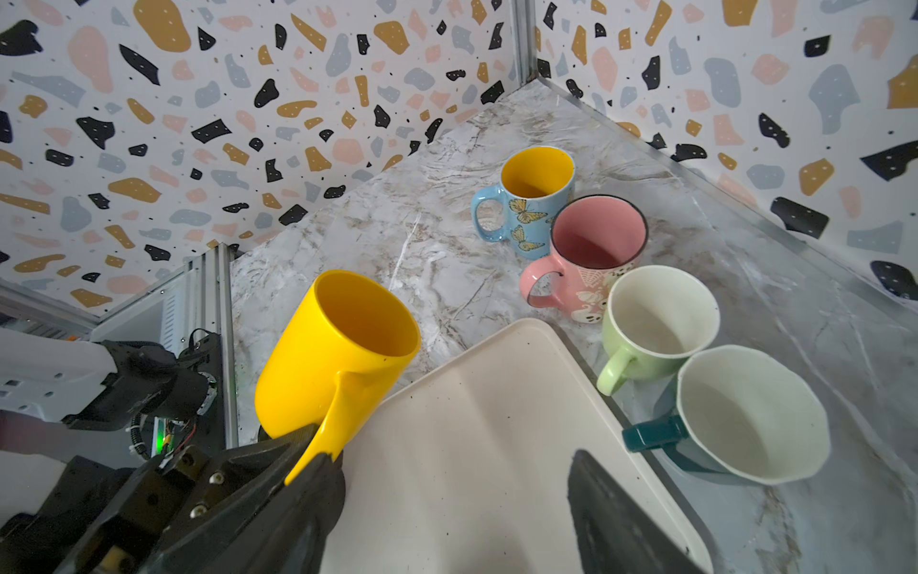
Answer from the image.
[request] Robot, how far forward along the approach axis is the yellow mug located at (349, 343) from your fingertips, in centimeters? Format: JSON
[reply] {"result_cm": 7.5}
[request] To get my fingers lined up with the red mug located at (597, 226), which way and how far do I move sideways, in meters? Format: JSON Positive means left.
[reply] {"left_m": -0.163}
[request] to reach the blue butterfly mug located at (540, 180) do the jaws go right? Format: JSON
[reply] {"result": true}
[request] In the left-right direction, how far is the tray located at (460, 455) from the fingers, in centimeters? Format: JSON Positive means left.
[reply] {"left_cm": -1.3}
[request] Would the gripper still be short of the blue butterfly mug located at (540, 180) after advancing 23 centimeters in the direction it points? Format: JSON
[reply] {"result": true}
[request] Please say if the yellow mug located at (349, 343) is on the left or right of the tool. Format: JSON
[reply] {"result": "left"}
